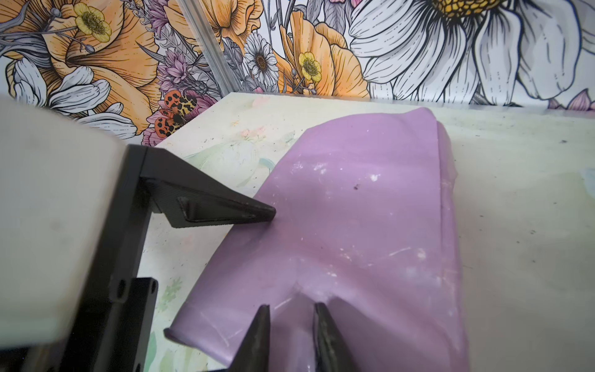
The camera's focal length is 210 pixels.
Q: depth of the gift box at (386, 154)
In centimeters, please.
A: 15.2
Q: depth of the point at (417, 312)
In centimeters, please.
A: 8.3
Q: depth of the point at (172, 99)
In centimeters, please.
A: 61.3
Q: depth of the point at (77, 134)
In centimeters, please.
A: 3.5
Q: depth of the point at (281, 332)
In centimeters, please.
A: 9.3
